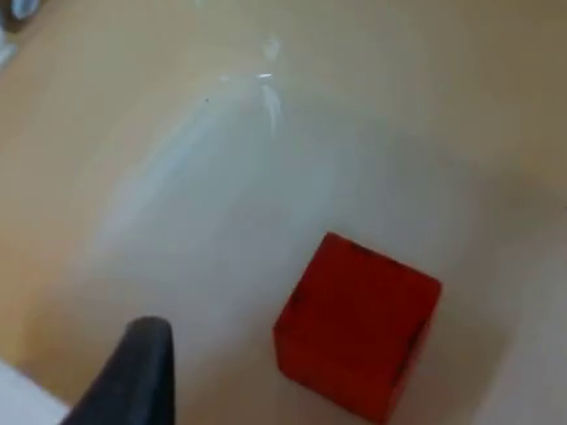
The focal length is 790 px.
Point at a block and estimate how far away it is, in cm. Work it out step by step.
Location: (359, 323)
Endpoints: (289, 299), (415, 356)
Span in the image = √((415 − 289)² + (356 − 299)²) = 138 px
Real span ≈ 4.9 cm
Depth = focal length × real span ÷ span in the image = 790 × 4.9 ÷ 138 = 28.1 cm
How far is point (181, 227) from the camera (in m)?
0.386
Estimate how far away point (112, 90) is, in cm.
36.5
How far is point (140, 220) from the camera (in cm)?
39.0
